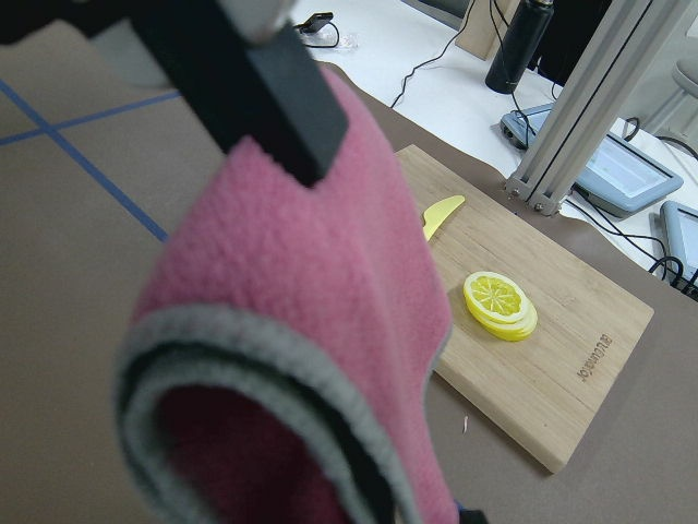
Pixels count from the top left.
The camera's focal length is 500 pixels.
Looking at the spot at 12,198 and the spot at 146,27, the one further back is the spot at 12,198.
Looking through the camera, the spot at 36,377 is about 0.341 m away.
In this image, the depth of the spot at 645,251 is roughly 0.762 m.
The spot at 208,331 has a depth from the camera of 0.090 m.
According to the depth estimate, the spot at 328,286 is 0.099 m from the camera.
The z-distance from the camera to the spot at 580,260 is 0.546 m.
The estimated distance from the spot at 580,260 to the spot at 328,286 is 0.514 m.
